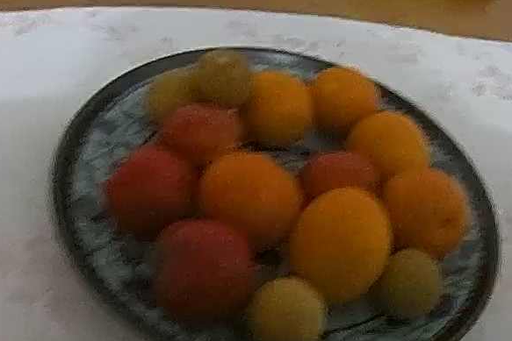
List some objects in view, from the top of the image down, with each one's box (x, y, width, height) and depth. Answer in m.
1. small brown fruit: [194, 49, 59, 61]; 0.198 m
2. orange fruit: [312, 67, 68, 67]; 0.218 m
3. orange fruit: [242, 71, 72, 76]; 0.210 m
4. red fruit: [158, 103, 85, 64]; 0.191 m
5. orange fruit: [346, 111, 84, 70]; 0.206 m
6. red fruit: [105, 144, 93, 96]; 0.172 m
7. red fruit: [300, 150, 79, 49]; 0.190 m
8. orange fruit: [198, 151, 105, 100]; 0.171 m
9. orange fruit: [383, 168, 88, 91]; 0.181 m
10. orange fruit: [289, 188, 103, 116]; 0.162 m
11. red fruit: [154, 219, 102, 105]; 0.148 m

